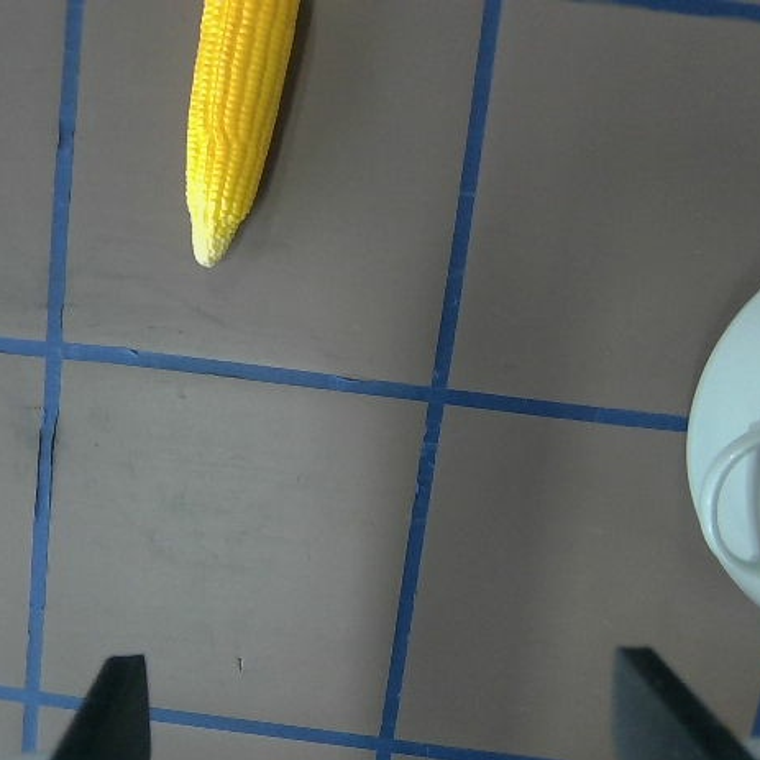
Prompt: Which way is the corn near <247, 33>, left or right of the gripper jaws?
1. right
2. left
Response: 2.

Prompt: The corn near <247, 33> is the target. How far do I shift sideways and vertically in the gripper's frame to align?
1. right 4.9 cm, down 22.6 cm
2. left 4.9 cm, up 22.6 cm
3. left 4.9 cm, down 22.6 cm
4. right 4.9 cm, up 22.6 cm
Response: 2.

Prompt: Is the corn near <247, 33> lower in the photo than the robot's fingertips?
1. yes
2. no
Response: 2.

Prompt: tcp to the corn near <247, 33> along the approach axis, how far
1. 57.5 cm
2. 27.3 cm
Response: 2.

